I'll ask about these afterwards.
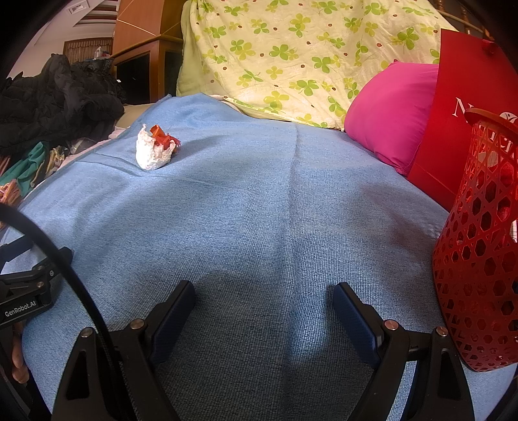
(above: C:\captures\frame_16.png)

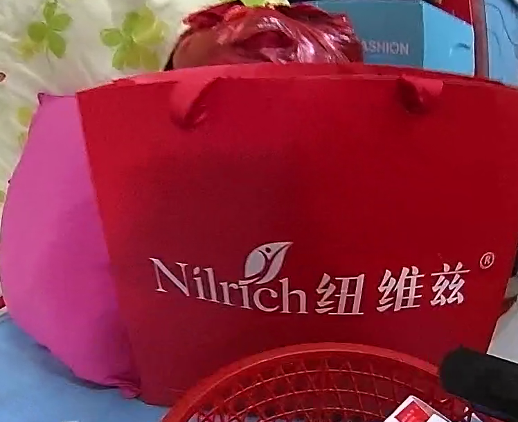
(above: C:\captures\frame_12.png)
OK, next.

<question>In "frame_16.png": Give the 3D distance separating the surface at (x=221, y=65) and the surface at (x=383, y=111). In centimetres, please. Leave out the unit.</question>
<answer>70.3</answer>
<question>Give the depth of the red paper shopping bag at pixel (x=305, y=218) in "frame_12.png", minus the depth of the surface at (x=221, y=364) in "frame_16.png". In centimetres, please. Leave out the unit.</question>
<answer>19.4</answer>
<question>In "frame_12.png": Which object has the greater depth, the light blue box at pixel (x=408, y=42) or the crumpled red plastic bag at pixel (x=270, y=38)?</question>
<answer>light blue box</answer>
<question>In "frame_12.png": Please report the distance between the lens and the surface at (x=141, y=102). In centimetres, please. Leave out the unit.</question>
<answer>26.7</answer>
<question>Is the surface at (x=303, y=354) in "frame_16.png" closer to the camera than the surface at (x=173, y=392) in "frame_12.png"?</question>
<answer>yes</answer>
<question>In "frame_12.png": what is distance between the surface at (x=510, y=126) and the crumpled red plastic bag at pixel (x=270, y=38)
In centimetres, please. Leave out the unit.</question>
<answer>25.0</answer>
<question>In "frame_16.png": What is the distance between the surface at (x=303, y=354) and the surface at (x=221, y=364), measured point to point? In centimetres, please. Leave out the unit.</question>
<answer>4.0</answer>
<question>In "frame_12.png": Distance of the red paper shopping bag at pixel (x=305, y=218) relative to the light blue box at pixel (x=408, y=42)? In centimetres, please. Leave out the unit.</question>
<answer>39.1</answer>
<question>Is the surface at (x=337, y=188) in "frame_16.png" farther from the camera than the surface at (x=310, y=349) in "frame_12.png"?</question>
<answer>no</answer>
